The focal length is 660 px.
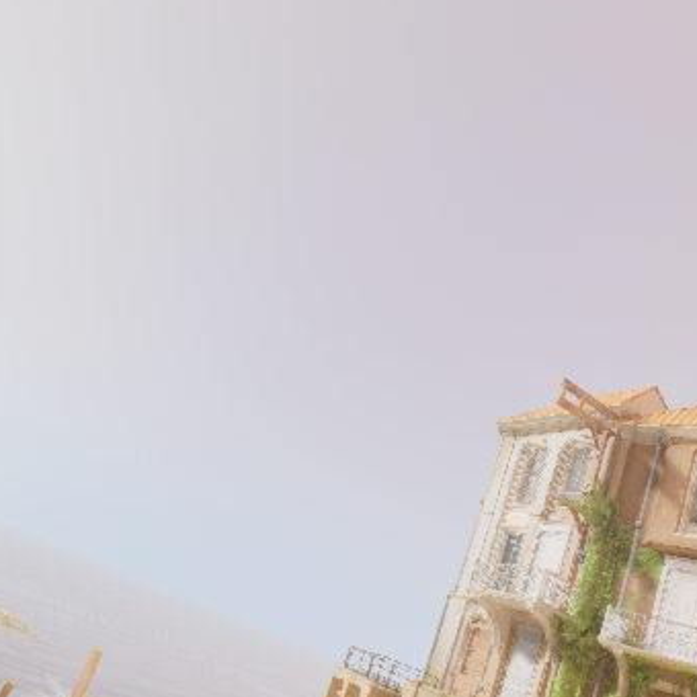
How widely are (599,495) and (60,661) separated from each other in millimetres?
47110

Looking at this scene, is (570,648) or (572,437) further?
(572,437)

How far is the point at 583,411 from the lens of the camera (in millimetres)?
26197

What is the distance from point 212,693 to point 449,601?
174ft

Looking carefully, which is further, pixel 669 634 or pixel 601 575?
pixel 601 575

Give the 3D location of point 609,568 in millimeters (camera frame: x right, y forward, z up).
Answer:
(9153, 24154, -8105)

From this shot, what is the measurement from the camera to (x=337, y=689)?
25986mm

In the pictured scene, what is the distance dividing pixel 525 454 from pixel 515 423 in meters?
1.54

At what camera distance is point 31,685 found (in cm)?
3801

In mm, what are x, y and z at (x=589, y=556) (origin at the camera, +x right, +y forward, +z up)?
(8592, 24594, -7815)

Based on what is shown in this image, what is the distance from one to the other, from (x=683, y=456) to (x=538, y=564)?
6458mm

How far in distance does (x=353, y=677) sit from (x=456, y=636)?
4.90 m

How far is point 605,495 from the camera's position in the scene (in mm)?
25909

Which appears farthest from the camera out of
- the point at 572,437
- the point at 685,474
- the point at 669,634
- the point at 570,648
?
the point at 572,437

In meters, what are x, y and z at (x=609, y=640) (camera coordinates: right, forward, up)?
(8.73, 22.58, -10.11)

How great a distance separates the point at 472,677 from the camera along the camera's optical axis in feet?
84.8

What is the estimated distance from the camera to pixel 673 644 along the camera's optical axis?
71.7 feet

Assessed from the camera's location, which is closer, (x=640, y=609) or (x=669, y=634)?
(x=669, y=634)

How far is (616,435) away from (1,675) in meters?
38.6

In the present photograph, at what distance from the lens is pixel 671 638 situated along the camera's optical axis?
22.0 metres

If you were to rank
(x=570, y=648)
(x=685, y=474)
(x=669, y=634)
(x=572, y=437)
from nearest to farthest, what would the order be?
(x=669, y=634) → (x=570, y=648) → (x=685, y=474) → (x=572, y=437)

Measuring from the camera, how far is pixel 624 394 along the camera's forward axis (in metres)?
29.9

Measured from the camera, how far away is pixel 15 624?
5191cm
